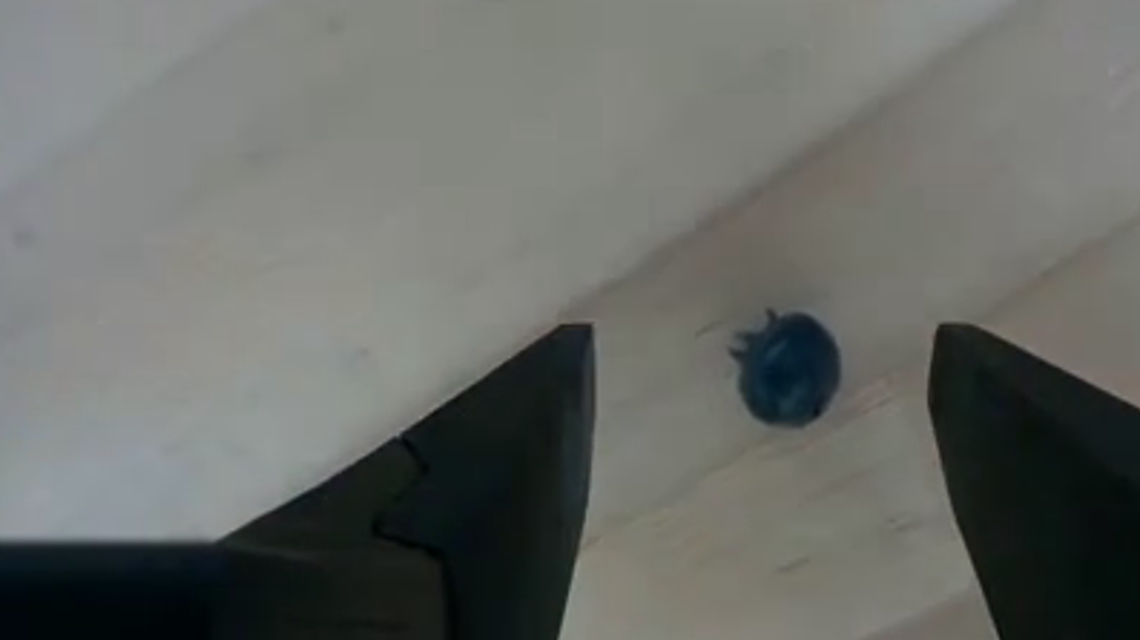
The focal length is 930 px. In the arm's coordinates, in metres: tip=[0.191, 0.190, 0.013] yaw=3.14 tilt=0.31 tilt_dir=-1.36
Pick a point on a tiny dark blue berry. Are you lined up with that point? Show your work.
Tiny dark blue berry: at (785, 354)
Spot straight below the gripper: (739, 333)
Gap right in the picture ≈ 0.006 m
Gap up in the picture ≈ -0.003 m
Picture right, in the arm's axes = (cos(yaw), sin(yaw)) = (cos(3.14), sin(3.14)) = (-1.000, 0.002)
Picture up, in the arm's axes = (-sin(yaw), cos(yaw)) = (-0.002, -1.000)
Move = gap right × picture right + gap up × picture up = 0.006 × (-1.000, 0.002) + (-0.003) × (-0.002, -1.000) = (-0.006, 0.003) m
Target = tip + move = (0.191, 0.190) + (-0.006, 0.003) = (0.185, 0.193) m
Distance to move = √((-0.006)² + 0.003²) = 0.007 m
Lined up (within 0.02 m)? 0.007 < 0.02, so yes
